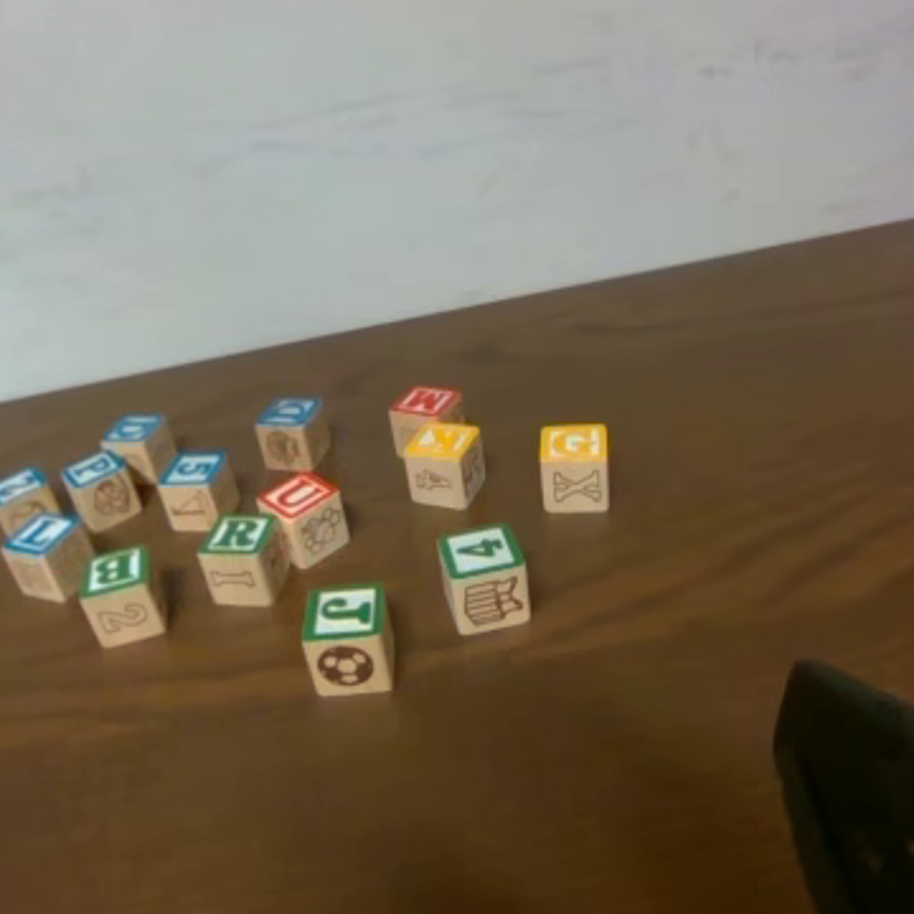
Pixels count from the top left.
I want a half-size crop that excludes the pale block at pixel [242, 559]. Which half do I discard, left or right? left
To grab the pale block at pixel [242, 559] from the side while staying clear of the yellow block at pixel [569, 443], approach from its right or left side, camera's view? left
